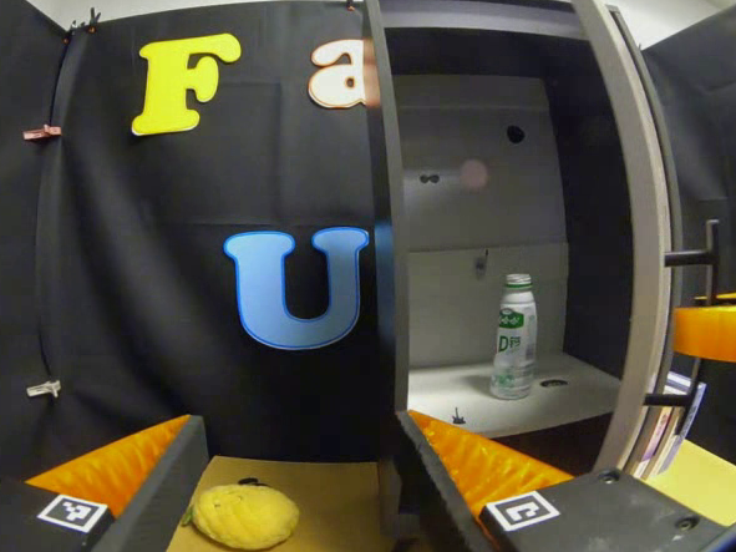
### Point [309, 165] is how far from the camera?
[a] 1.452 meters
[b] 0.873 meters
b

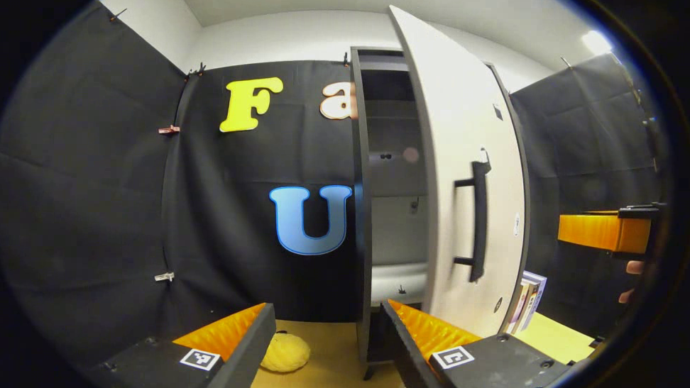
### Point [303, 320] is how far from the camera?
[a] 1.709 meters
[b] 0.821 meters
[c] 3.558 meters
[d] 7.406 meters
b

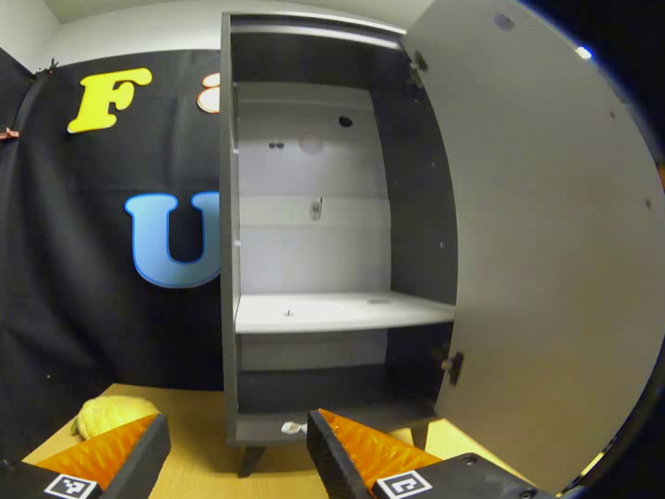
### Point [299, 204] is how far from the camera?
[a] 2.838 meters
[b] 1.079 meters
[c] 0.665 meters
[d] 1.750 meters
c

